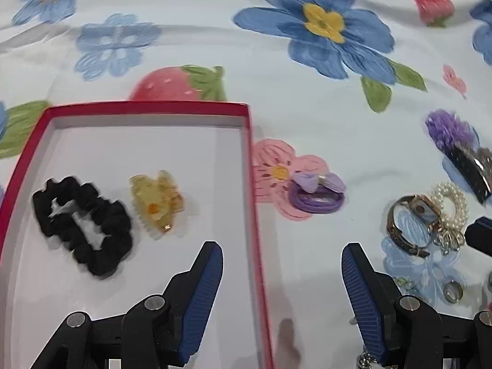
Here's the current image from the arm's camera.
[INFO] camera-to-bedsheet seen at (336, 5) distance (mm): 422
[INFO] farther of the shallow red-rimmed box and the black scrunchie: shallow red-rimmed box
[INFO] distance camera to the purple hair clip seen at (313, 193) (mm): 247
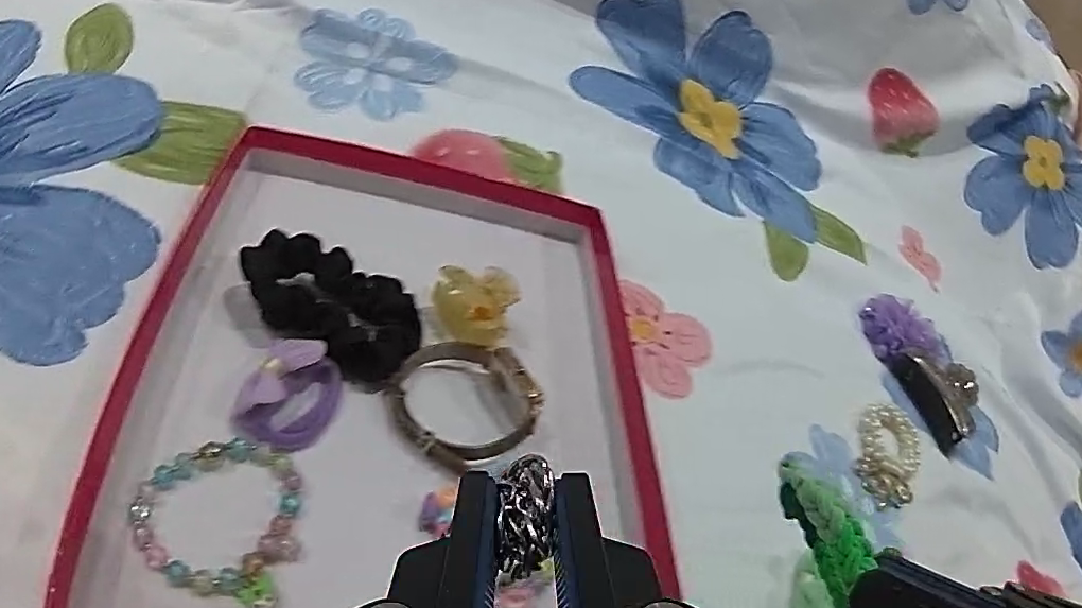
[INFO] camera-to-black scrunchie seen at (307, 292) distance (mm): 274
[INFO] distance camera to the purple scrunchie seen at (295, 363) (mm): 253
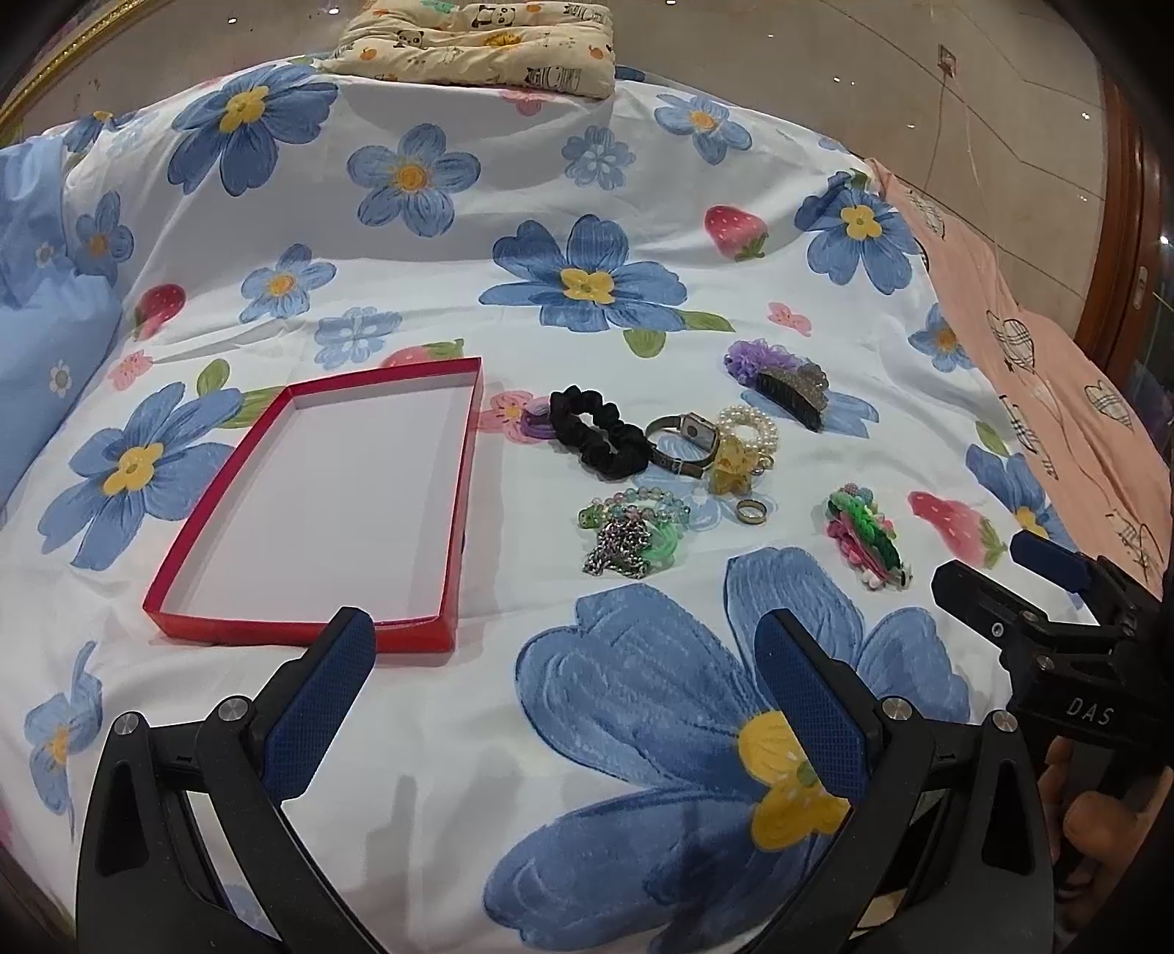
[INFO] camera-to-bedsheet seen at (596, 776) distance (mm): 156
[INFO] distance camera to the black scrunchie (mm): 324
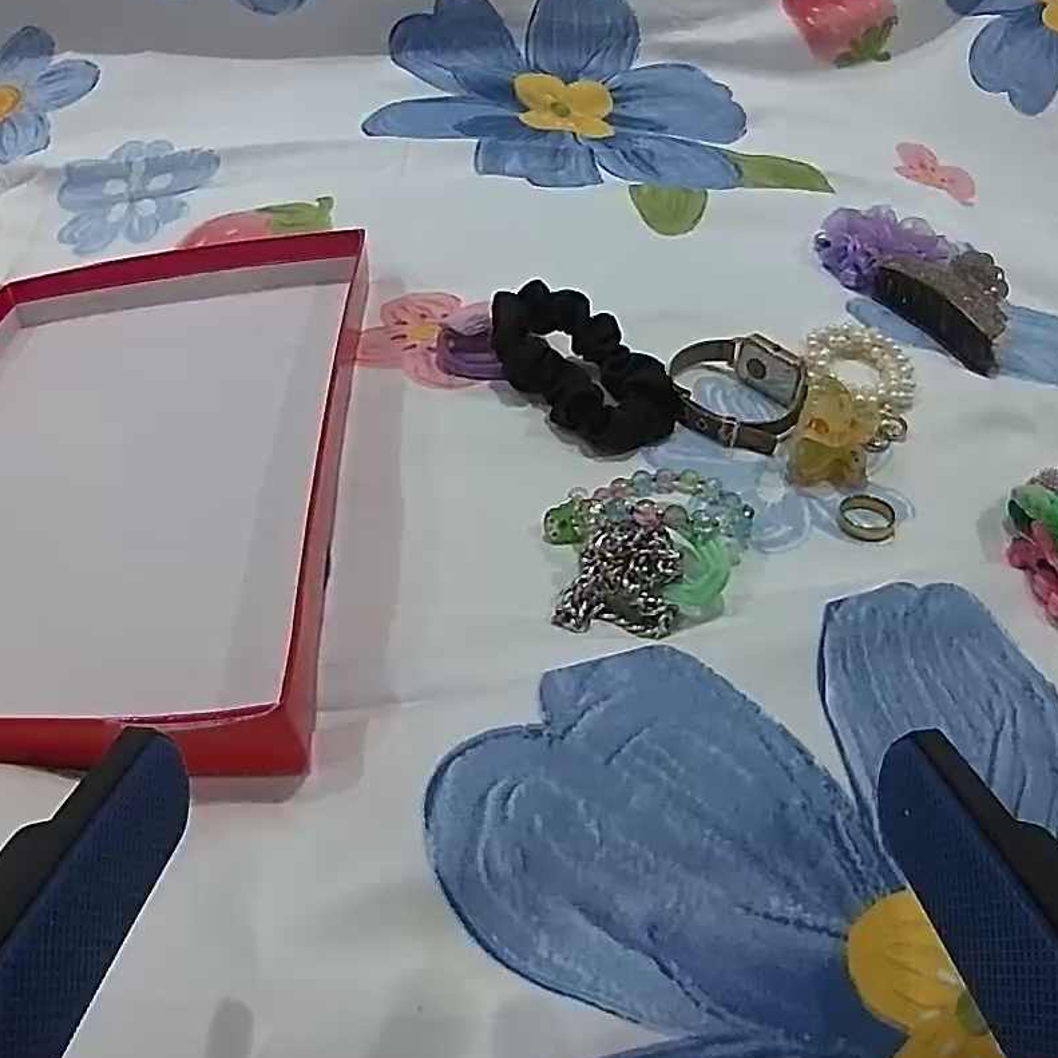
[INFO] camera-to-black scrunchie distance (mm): 317
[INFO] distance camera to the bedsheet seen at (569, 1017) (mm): 150
